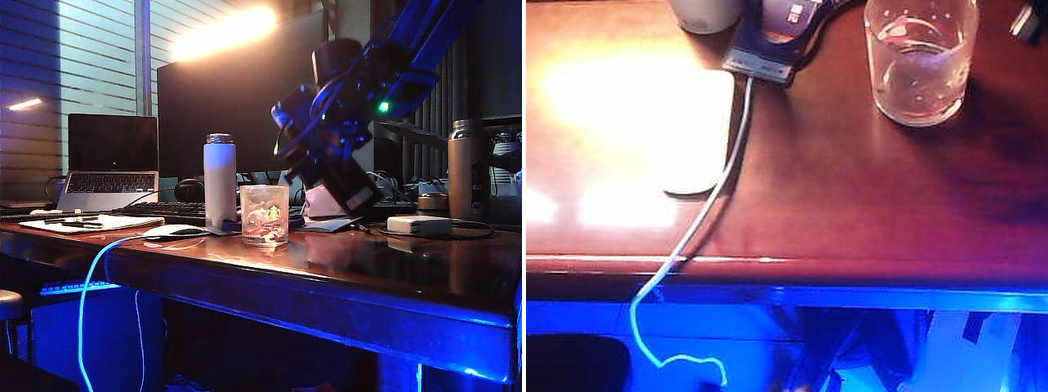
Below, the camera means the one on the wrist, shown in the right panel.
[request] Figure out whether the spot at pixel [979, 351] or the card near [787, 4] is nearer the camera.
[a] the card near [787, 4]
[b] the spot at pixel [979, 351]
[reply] a
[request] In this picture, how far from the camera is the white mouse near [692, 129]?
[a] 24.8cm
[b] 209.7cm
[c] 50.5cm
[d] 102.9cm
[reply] c
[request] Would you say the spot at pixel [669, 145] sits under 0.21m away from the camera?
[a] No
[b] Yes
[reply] a
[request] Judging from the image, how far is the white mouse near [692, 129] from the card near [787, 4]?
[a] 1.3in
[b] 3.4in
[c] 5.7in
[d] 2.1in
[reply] c
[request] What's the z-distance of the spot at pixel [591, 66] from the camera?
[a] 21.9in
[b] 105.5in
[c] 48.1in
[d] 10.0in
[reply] a
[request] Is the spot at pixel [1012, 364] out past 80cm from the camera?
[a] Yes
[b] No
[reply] a
